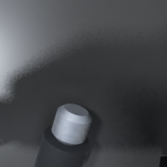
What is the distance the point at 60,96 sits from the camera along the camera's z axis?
0.359 ft

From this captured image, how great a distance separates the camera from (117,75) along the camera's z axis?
10.8cm

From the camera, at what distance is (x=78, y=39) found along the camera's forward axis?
10.2 cm

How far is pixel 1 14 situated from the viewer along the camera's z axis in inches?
3.78

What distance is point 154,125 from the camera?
0.386ft

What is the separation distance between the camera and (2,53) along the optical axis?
0.101 meters

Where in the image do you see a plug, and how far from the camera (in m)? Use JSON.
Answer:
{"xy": [63, 149], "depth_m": 0.096}

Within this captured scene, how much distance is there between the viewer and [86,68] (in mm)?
106

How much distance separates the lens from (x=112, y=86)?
110mm
